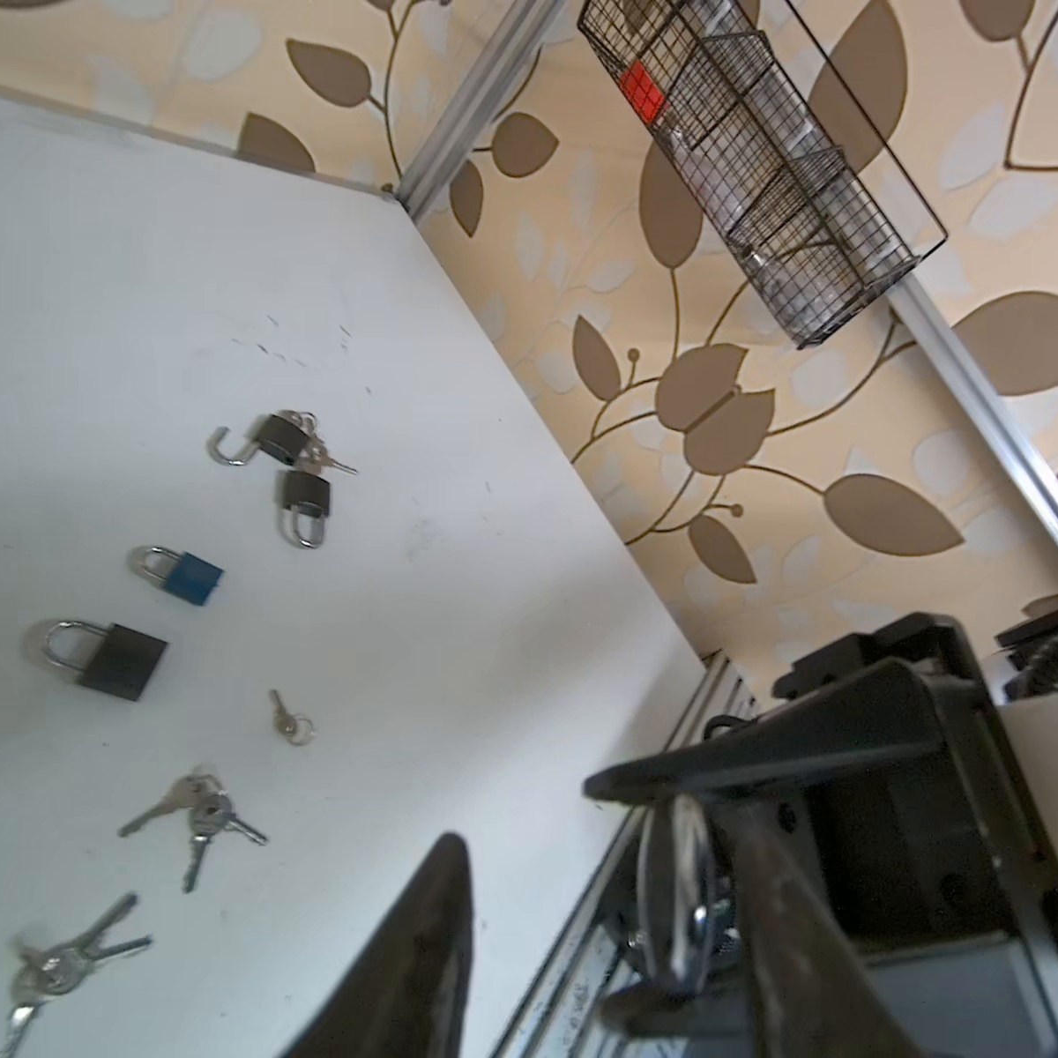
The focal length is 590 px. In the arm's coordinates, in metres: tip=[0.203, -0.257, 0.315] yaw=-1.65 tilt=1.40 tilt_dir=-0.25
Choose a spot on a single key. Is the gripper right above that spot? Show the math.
Single key: pixel (286, 720)
Where the gripper would land: below the picture
Offset right in the picture: about 0.011 m
Offset up in the picture: about 0.168 m
Picture right, in the arm's axes = (cos(yaw), sin(yaw)) = (cos(-1.65), sin(-1.65)) = (-0.079, -0.997)
Picture up, in the arm's axes = (-sin(yaw), cos(yaw)) = (0.997, -0.079)
Move = offset right * picture right + offset up * picture up = 0.011 * (-0.079, -0.997) + 0.168 * (0.997, -0.079) = (0.167, -0.024) m
Target = tip + move = (0.203, -0.257) + (0.167, -0.024) = (0.370, -0.281) m
Length of the move = sqrt(0.167^2 + (-0.024)^2) = 0.169 m
Lined up (within 0.02 m)? 0.169 >= 0.02, so no
